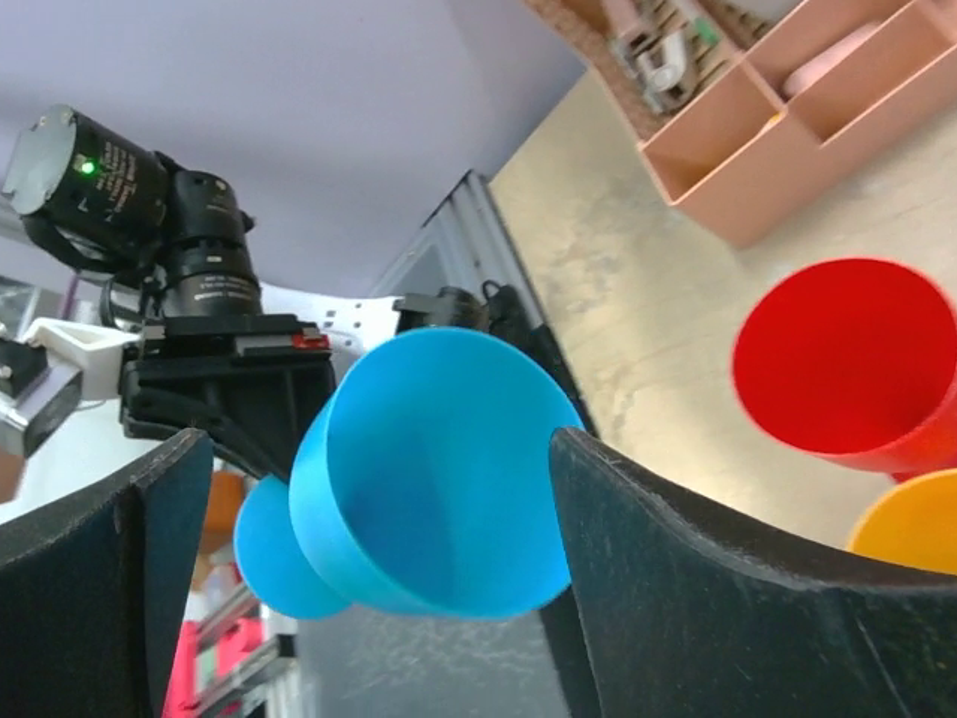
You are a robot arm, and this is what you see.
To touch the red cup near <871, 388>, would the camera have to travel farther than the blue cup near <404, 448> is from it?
yes
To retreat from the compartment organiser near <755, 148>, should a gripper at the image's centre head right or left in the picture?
left
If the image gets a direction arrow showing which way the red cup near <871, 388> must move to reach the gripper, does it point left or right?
left
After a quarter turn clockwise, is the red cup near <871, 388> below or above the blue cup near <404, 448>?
below
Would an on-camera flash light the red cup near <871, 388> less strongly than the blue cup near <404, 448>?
yes
